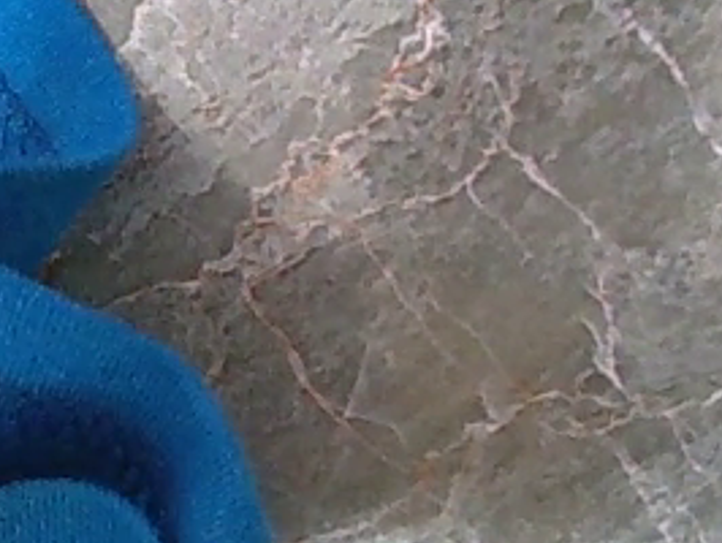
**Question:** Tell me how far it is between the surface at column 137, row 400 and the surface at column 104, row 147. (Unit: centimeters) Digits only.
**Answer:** 2.8

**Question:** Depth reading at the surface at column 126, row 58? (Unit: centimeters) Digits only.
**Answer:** 10.6

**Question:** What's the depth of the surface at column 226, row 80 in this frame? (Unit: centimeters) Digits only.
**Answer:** 10.5

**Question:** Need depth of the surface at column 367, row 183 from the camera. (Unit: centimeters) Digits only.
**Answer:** 10.5

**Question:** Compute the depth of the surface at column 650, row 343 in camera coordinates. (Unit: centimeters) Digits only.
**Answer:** 10.4

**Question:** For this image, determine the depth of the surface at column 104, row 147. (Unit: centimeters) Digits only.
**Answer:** 10.4

